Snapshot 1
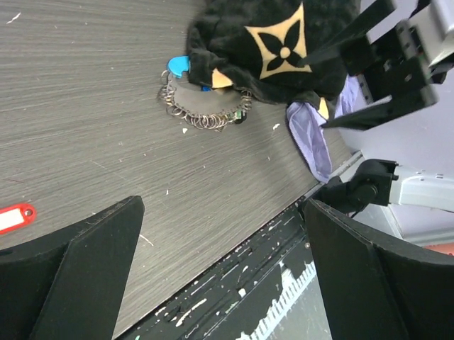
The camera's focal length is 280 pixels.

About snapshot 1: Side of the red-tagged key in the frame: left.
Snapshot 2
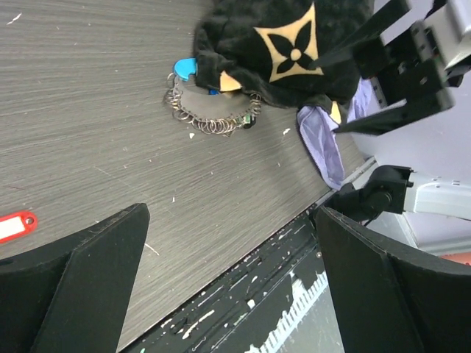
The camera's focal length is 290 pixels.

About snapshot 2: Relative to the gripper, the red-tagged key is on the left.
